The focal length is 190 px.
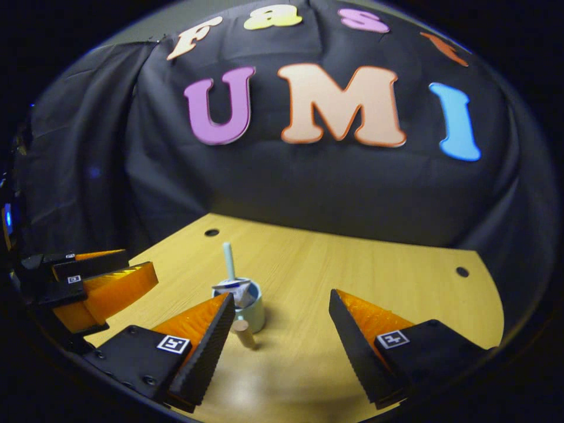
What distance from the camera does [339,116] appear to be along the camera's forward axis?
44.5 cm

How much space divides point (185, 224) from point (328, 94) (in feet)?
2.821

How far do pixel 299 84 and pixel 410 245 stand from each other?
0.678m

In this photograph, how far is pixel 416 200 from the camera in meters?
0.457

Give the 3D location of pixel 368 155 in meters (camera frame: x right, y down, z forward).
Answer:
(0.242, -0.178, 0.468)

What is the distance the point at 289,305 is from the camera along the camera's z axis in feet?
1.172

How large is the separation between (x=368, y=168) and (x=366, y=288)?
14.27 inches

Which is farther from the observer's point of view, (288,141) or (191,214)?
(191,214)

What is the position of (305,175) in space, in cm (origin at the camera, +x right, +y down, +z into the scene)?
(7.3, -12.6, 56.4)

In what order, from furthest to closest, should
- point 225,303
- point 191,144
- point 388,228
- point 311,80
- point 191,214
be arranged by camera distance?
point 191,214, point 191,144, point 388,228, point 311,80, point 225,303

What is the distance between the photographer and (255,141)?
0.570 metres

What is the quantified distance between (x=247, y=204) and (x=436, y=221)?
67.6cm

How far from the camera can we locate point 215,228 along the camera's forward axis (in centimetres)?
72.9

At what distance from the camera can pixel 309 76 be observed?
1.344ft

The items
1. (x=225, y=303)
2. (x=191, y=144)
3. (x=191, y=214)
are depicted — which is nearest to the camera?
(x=225, y=303)

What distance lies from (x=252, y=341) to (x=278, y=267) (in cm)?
26.4

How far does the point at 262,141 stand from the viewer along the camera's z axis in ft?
1.850

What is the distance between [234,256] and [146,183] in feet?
1.950

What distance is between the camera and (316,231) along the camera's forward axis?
647 mm

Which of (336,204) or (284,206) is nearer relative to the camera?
(336,204)

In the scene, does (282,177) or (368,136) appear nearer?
(368,136)

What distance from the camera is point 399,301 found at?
12.46 inches

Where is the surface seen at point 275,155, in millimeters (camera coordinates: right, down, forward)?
(-21, -199, 572)
